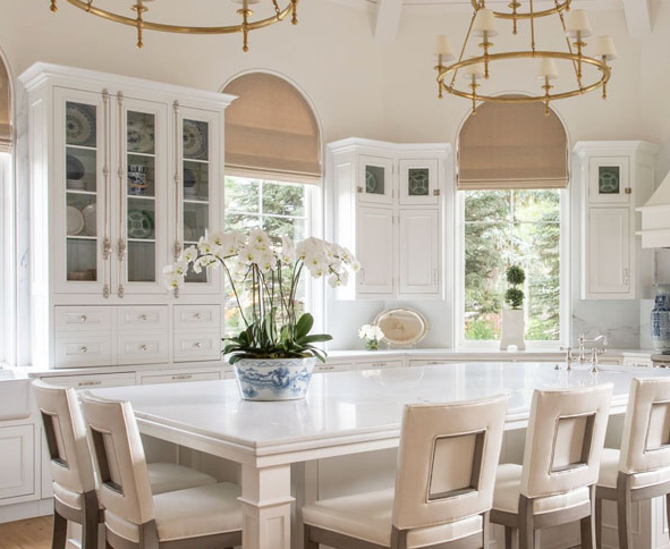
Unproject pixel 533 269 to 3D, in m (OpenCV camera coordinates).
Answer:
(1.67, -0.04, 7.29)

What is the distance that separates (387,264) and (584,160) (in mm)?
1789

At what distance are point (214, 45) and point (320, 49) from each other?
95 cm

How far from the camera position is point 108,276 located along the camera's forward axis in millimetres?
5684

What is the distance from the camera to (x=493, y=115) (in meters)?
7.20

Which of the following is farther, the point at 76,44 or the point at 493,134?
the point at 493,134

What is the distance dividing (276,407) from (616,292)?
4.09 meters

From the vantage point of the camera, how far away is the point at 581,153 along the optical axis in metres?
6.82

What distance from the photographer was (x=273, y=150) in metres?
6.97

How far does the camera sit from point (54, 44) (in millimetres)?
5952

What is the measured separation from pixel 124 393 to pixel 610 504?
2.29 m

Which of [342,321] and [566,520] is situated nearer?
[566,520]

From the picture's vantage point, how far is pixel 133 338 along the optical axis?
5.77 metres

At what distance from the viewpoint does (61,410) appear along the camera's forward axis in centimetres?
328

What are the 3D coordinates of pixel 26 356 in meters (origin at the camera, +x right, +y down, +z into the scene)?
(-1.91, 0.50, 5.91)

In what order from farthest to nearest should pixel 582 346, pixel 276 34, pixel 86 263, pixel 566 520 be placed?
pixel 276 34 > pixel 86 263 > pixel 582 346 > pixel 566 520

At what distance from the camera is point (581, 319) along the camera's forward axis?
279 inches

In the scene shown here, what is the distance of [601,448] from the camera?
325 cm

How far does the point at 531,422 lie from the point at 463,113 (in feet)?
15.3

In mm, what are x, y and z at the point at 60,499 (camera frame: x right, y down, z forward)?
(-1000, 826, 3513)

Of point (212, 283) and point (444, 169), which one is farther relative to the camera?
point (444, 169)

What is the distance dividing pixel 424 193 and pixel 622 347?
6.71ft

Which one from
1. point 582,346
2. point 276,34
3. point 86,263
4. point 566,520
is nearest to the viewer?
point 566,520
